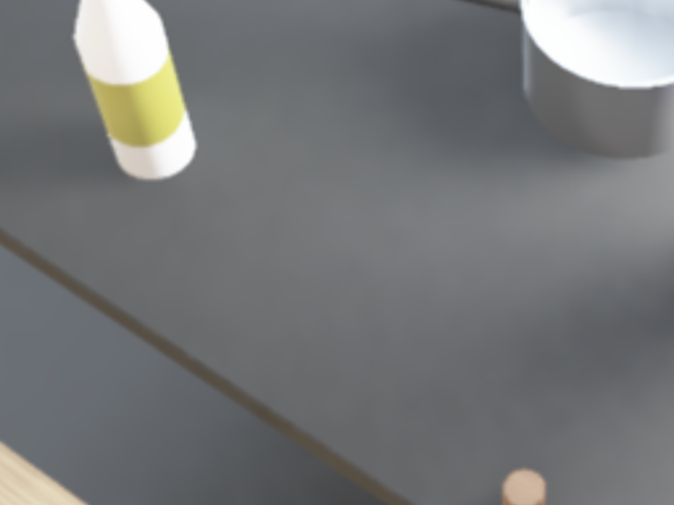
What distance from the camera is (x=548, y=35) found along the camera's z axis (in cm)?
122.1

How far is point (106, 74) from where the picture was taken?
1.074 metres

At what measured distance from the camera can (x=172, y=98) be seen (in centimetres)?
112.2

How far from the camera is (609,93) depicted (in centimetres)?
108.0

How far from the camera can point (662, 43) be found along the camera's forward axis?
1.206 m

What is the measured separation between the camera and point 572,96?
3.622 ft
